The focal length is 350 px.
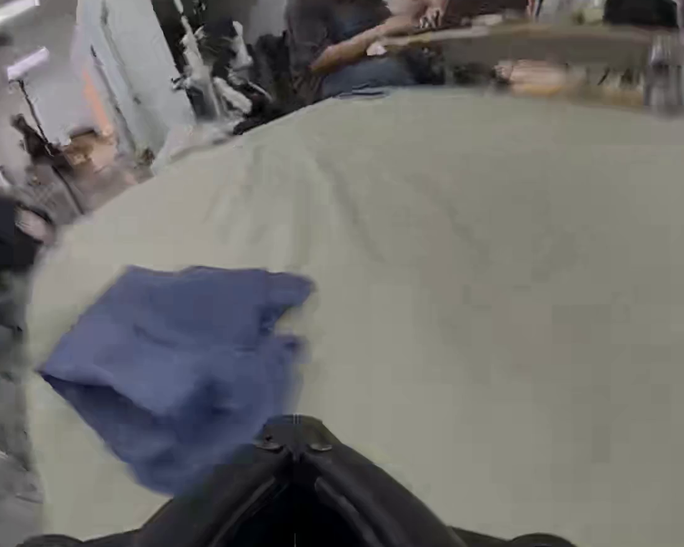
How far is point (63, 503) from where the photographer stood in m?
0.154

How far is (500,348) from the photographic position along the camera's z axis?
21.6 cm

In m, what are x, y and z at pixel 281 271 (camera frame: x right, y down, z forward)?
(-0.057, -0.002, 0.328)

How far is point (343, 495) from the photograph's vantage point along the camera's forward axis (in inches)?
2.82

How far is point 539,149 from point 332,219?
35.6 cm

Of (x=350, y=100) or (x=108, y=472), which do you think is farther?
(x=350, y=100)

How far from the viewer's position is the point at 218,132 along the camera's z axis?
2684 mm

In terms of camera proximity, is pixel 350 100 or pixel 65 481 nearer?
pixel 65 481

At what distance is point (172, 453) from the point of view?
186 mm

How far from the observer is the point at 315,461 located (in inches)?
3.22

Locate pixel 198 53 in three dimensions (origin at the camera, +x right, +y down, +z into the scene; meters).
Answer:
(-1.088, -1.757, 2.283)

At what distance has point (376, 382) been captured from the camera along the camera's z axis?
214 millimetres

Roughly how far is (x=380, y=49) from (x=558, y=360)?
1.219 meters

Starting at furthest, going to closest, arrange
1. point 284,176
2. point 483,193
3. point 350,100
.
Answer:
1. point 350,100
2. point 284,176
3. point 483,193

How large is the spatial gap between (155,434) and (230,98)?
2.917m

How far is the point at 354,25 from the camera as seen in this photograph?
116.2cm

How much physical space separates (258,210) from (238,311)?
0.215 m

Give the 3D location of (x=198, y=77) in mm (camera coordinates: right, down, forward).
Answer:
(-1124, -1608, 2427)

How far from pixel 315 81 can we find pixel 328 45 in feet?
0.530

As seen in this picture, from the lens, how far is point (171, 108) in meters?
3.335

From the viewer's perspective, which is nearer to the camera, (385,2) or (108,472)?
(108,472)

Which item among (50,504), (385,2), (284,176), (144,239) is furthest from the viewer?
(385,2)

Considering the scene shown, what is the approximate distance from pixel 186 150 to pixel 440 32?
8.364 ft
